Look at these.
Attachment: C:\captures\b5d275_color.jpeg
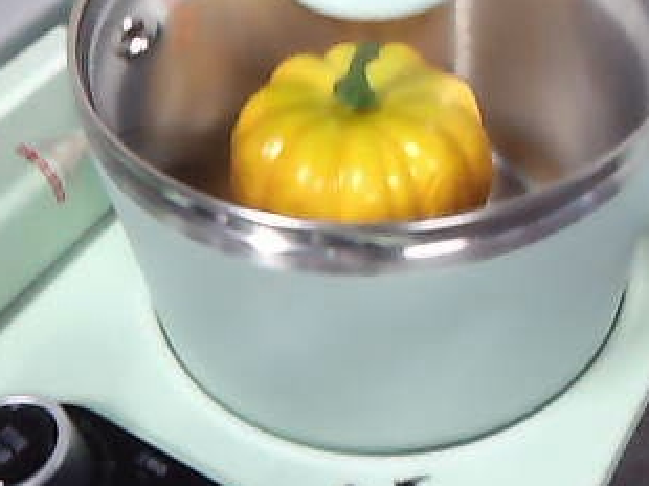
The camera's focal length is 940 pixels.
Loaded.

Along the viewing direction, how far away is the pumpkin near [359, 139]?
0.276 m.
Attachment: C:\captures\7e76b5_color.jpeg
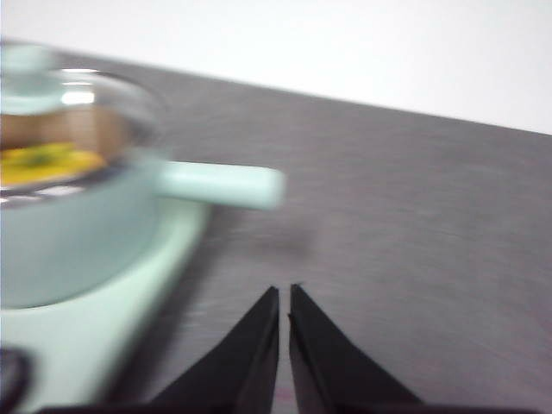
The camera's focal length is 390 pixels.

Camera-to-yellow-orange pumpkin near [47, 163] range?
0.278 m.
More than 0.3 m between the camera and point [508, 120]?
Yep.
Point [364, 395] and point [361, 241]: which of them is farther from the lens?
Point [361, 241].
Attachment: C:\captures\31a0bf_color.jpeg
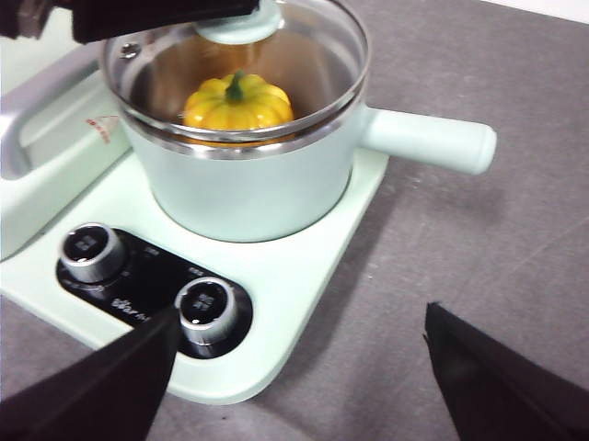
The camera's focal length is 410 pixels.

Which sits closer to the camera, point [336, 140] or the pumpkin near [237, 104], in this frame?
Point [336, 140].
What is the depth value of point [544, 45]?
0.532 m.
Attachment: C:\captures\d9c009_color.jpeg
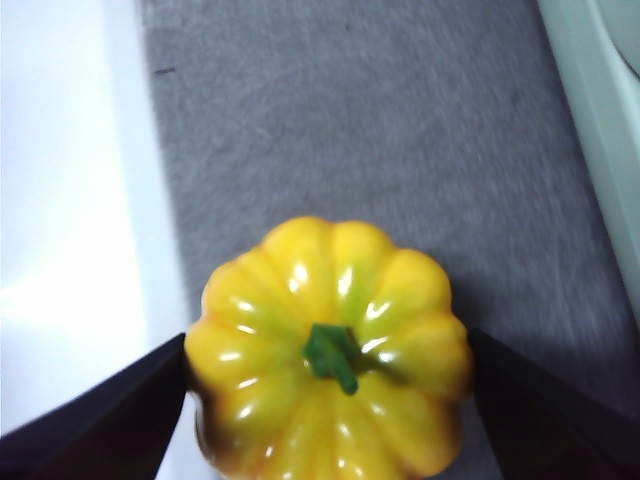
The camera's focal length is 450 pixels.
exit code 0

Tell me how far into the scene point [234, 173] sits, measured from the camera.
0.180 m.
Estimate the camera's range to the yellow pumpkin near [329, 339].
0.095 m.
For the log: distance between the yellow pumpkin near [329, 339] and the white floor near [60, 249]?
0.140 m.
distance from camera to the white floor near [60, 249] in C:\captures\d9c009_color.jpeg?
0.182 m.
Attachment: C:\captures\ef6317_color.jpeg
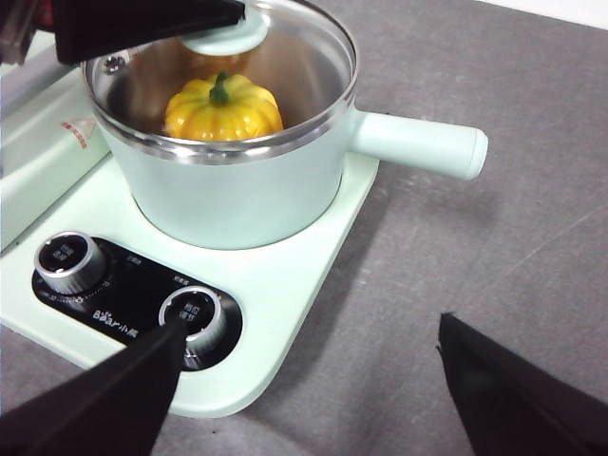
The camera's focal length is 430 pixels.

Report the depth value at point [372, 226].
0.364 m.
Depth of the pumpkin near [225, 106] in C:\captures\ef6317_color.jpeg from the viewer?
0.285 m.
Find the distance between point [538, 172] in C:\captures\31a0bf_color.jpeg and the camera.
0.397 m.
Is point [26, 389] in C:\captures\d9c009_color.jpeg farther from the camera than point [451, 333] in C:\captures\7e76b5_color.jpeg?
Nope.
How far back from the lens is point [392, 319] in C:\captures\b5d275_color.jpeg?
0.214 m.
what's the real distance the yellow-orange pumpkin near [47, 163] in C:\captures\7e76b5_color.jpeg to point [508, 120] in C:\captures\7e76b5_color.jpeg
0.676 m.
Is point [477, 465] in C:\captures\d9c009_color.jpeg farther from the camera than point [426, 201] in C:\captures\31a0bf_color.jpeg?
Nope.
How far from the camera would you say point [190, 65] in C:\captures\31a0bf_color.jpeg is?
0.303 m.
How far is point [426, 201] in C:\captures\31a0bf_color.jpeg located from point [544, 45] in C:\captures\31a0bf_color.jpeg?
0.325 m.
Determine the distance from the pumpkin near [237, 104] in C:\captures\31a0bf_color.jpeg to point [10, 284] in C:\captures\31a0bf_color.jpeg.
0.185 m.
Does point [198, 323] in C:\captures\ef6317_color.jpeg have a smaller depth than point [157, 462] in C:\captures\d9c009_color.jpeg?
Nope.
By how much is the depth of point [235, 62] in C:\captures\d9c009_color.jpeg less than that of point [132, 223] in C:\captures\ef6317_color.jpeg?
0.100 m.
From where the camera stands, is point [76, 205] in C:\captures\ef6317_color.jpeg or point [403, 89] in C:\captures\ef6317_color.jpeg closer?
Point [76, 205] in C:\captures\ef6317_color.jpeg.
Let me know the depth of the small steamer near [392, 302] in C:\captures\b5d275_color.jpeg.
0.210 m.
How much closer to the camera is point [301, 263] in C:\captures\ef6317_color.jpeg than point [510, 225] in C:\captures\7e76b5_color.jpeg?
0.181 m.
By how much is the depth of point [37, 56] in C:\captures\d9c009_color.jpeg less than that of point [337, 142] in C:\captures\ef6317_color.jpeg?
0.053 m.
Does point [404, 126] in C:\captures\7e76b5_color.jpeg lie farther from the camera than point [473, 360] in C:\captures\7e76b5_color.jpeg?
Yep.
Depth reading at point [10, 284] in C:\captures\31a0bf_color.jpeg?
0.259 m.
